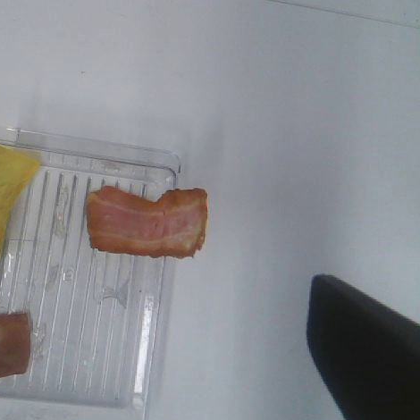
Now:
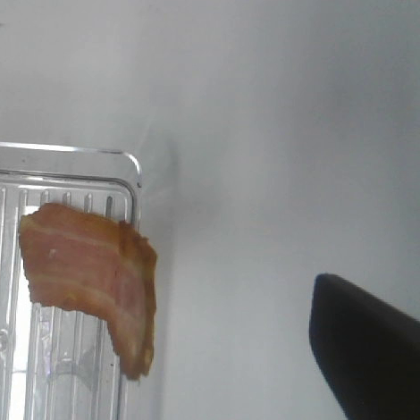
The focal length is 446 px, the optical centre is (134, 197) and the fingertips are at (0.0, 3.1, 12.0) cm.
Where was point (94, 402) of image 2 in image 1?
[127, 315]
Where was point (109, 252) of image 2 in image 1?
[146, 217]
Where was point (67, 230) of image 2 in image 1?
[118, 203]
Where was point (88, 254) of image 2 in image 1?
[131, 219]
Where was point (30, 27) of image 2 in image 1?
[102, 74]
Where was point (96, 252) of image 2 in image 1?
[136, 218]
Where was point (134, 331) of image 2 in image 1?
[187, 237]
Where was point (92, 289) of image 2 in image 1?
[134, 240]
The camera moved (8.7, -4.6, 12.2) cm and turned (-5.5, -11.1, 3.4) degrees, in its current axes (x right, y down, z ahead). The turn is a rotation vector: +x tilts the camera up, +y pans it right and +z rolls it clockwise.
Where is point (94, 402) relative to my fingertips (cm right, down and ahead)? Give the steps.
Match in image 1: (127, 315)
Lens distortion: small
Corrected for the turn = (127, 315) rotated by (5.5, 11.1, -3.4) degrees = (219, 269)
Disparity in y = 269 - 402 = -133 px
Pixels from centre = 269 - 197 = 72 px
Depth = (focal length × move down - pixels from centre × move ahead) / disparity = (446 × (-4.6) - 72 × 12.2) / (-133) = (-2051.6 - 878.4) / (-133) = -2930 / (-133) = 22.0 cm
Right of the camera = (x - centre x) × depth / focal length = (94 - 134) × 22.0 / 446 = -2.0 cm
Down from the camera = (y - centre y) × depth / focal length = (402 - 197) × 22.0 / 446 = 10.1 cm
From the fingertips = (right, down, depth) - fingertips = (-2.0, 10.1, 22.0) - (0.0, 3.1, 12.0) = (-2.0, 7.0, 10.0) cm
Between the fingers? no
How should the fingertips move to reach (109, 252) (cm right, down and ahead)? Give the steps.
Match in image 1: (146, 217)
Lens distortion: small
Corrected for the turn = (146, 217) rotated by (5.5, 11.1, -3.4) degrees = (234, 171)
Disparity in x = 234 - 109 = 125 px
Pixels from centre = 234 - 134 = 100 px
Depth = (focal length × move right - pixels from centre × move ahead) / disparity = (446 × 8.7 - 100 × 12.2) / 125 = (3880.2 - 1220) / 125 = 2660.2 / 125 = 21.3 cm
Right of the camera = (x - centre x) × depth / focal length = (109 - 134) × 21.3 / 446 = -1.2 cm
Down from the camera = (y - centre y) × depth / focal length = (252 - 197) × 21.3 / 446 = 2.6 cm
From the fingertips = (right, down, depth) - fingertips = (-1.2, 2.6, 21.3) - (0.0, 3.1, 12.0) = (-1.2, -0.5, 9.3) cm
Between the fingers? no
